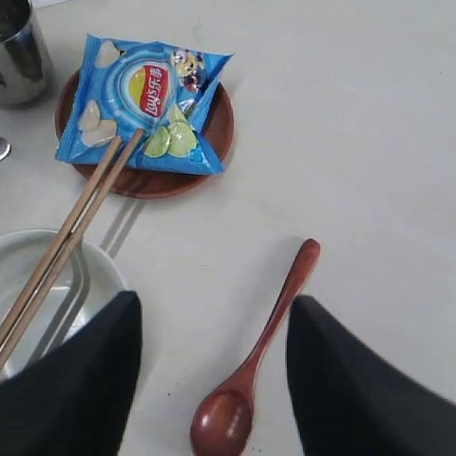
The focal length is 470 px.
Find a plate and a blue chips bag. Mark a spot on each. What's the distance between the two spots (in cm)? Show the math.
Plate: pixel (142, 184), depth ≈ 38.1 cm
Blue chips bag: pixel (155, 87), depth ≈ 37.4 cm
Gap in the image plane ≈ 7.8 cm
Depth gap = 38.1 - 37.4 = 0.7 cm
Total distance = √(gap in the image plane² + depth gap²) = √(7.8² + 0.7²) = 7.8 cm
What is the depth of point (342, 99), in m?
0.44
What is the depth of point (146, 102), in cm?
37.1
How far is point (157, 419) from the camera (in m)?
0.33
